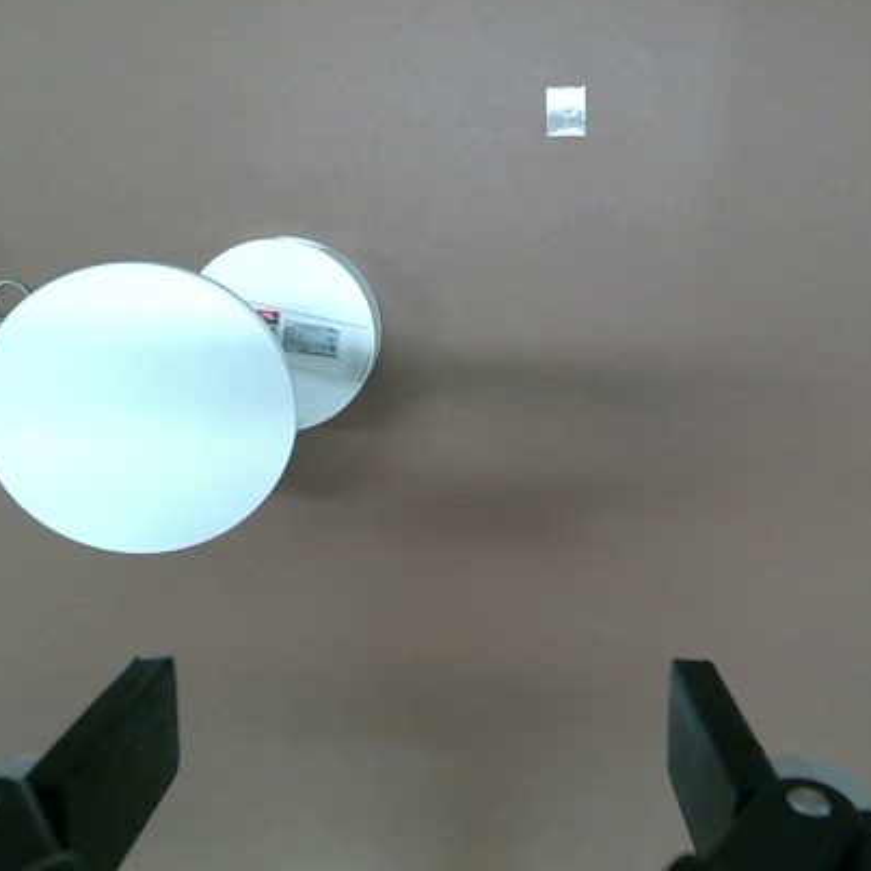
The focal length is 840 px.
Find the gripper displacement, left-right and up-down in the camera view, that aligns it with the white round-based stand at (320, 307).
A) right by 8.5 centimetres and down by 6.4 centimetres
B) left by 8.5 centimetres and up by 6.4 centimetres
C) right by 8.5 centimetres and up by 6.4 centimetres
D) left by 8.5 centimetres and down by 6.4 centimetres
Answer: B
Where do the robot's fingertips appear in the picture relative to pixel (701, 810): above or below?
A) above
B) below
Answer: A
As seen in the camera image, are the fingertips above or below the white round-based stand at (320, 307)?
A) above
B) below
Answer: B
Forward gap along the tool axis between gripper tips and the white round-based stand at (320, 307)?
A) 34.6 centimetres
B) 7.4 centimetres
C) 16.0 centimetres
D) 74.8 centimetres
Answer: A
